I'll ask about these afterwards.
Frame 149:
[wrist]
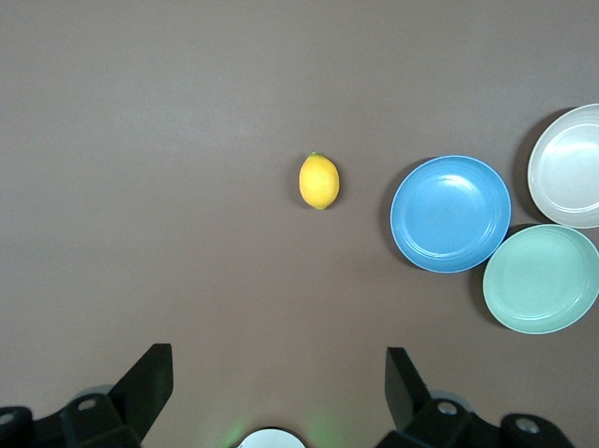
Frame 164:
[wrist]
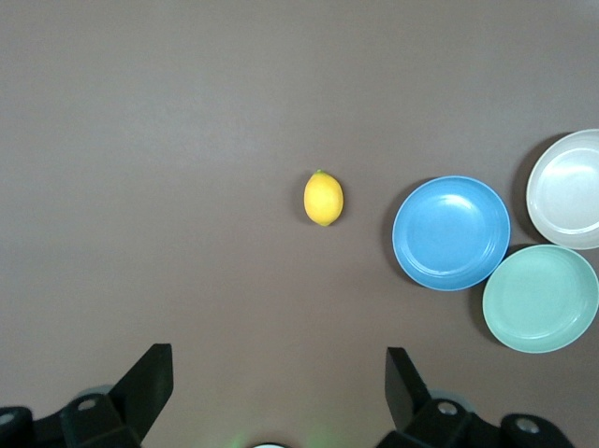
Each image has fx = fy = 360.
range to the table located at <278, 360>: 67.9 cm.
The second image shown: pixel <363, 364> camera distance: 67.2 cm.
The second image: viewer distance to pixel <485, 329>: 65.4 cm.
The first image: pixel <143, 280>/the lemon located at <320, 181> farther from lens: Pixel <143, 280>.
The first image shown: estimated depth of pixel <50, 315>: 68.9 cm.
